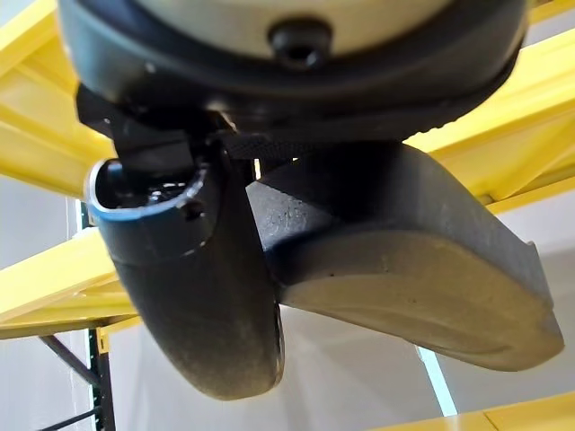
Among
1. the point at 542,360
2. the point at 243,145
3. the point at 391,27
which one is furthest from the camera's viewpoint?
the point at 542,360

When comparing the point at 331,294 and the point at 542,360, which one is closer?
the point at 331,294

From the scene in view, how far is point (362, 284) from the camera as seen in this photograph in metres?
0.088

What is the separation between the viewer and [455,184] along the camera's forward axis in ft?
0.353

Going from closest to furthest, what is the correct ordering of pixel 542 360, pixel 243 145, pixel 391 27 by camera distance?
pixel 391 27 < pixel 243 145 < pixel 542 360

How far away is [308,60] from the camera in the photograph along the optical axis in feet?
0.166

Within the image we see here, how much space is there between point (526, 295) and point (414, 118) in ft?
0.354

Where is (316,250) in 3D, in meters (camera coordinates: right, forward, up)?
(0.010, 0.083, -0.008)

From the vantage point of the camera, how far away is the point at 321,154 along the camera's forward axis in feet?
0.321

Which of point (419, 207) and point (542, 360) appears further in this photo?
point (542, 360)

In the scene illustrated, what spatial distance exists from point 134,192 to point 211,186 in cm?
1.8

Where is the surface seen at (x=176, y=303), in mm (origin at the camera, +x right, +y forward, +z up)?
(-26, 65, -19)

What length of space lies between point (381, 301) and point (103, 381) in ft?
3.169

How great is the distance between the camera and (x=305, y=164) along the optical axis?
99 mm

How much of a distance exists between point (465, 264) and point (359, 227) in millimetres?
45

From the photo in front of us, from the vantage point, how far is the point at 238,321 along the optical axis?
7.1cm

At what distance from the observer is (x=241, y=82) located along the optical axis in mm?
53

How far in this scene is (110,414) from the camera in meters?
0.761

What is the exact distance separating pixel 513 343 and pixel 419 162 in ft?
0.333

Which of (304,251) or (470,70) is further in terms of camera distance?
(304,251)

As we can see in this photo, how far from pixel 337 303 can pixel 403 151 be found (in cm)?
5.8

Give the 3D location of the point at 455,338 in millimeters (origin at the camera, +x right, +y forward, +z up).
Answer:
(73, 116, -49)

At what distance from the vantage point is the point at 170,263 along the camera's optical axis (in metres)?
0.060
